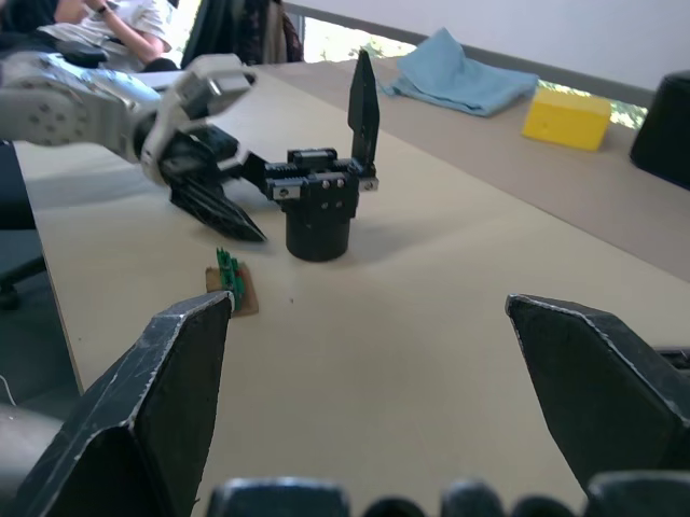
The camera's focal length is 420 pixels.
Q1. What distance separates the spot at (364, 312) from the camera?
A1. 26.6 cm.

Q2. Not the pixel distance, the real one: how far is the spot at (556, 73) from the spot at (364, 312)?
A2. 70.4 cm.

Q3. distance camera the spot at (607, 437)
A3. 7.0 cm.

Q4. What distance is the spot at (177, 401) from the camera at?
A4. 6.8 cm.

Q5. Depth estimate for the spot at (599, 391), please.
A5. 7.1 cm.

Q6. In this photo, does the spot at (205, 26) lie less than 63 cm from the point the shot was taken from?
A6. No.

